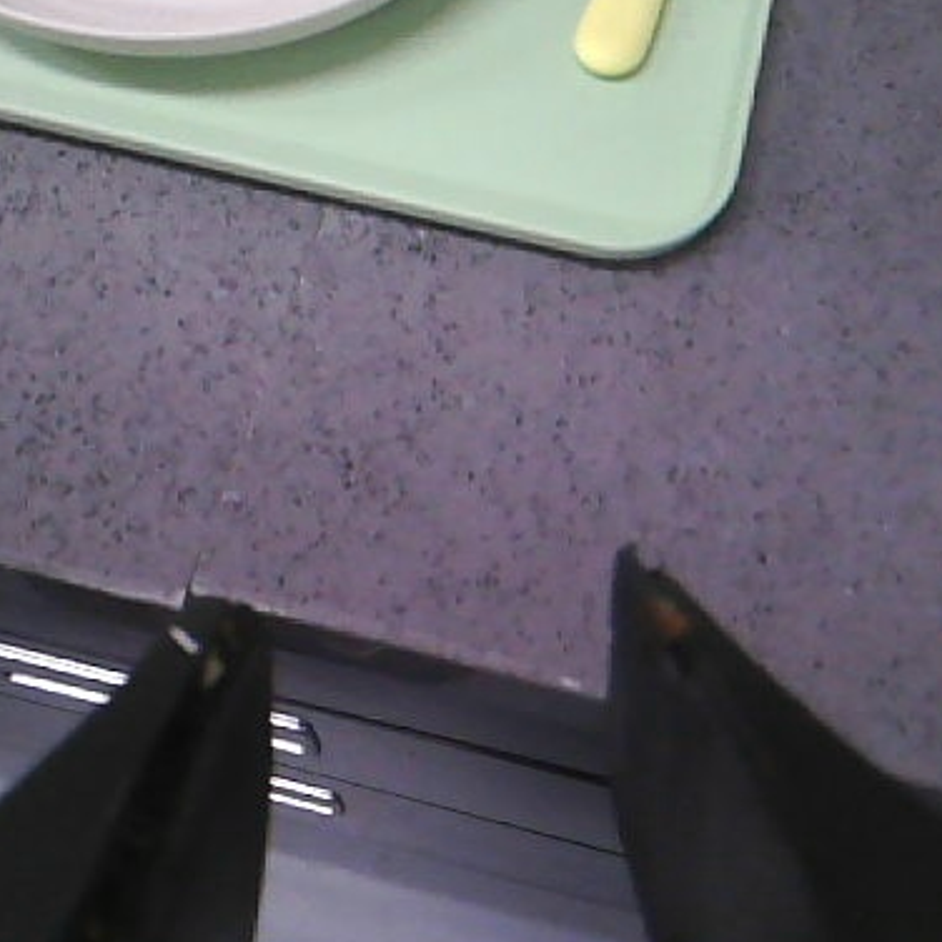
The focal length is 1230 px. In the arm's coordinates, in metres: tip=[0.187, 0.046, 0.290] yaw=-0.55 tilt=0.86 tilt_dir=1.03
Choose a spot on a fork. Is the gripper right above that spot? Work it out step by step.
Fork: pixel (612, 8)
Where the gripper would land: (456, 875)
Error right in the picture ~ 0.056 m
Error up in the picture ~ 0.241 m
Picture right, in the arm's axes = (cos(yaw), sin(yaw)) = (cos(-0.55), sin(-0.55)) = (0.853, -0.523)
Picture up, in the arm's axes = (-sin(yaw), cos(yaw)) = (0.523, 0.853)
Move = error right * picture right + error up * picture up = 0.056 * (0.853, -0.523) + 0.241 * (0.523, 0.853) = (0.174, 0.176) m
Goal = tip + move = (0.187, 0.046) + (0.174, 0.176) = (0.361, 0.222) m
Length of the move = sqrt(0.174**2 + 0.176**2) = 0.247 m
Lined up (within 0.02 m)? 0.247 >= 0.02, so no
